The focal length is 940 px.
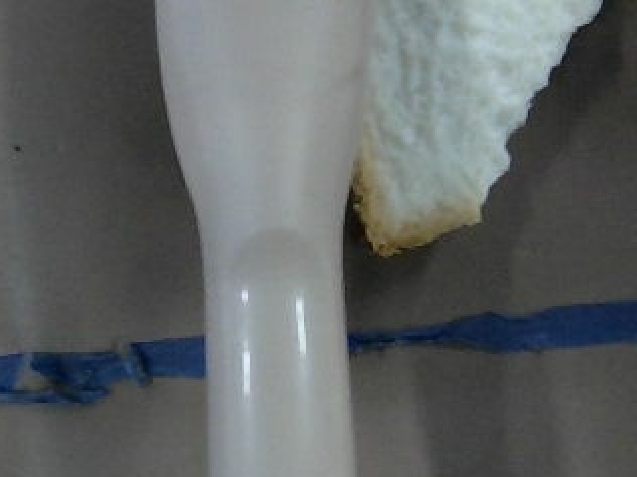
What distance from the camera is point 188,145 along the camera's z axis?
148mm

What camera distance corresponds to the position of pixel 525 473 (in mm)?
225

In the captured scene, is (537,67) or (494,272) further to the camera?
(494,272)

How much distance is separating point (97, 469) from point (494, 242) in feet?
0.351

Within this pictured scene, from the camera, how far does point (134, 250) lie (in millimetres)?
215

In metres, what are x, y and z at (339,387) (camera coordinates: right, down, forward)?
(0.003, 0.023, 0.143)

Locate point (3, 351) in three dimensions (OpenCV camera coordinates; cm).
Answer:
(-7.4, 2.7, 21.6)

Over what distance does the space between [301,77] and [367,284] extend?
0.275 feet

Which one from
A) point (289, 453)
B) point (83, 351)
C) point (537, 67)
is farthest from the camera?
point (83, 351)

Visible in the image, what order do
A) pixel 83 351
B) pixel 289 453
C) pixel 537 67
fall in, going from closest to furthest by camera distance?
pixel 289 453 < pixel 537 67 < pixel 83 351

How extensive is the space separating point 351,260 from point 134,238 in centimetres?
5.0

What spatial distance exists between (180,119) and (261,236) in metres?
0.024

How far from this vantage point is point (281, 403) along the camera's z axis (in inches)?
5.43

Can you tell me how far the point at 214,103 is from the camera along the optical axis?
0.144 metres

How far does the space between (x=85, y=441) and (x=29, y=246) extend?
4.8 centimetres

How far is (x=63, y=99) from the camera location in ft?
0.693

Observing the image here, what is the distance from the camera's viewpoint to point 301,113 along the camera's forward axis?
144mm

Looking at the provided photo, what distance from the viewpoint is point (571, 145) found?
21.8 centimetres

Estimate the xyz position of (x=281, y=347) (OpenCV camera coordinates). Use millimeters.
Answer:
(-6, 16, 139)

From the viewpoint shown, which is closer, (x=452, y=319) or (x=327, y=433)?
(x=327, y=433)

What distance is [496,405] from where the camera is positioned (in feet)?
0.731

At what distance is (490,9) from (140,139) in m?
0.081
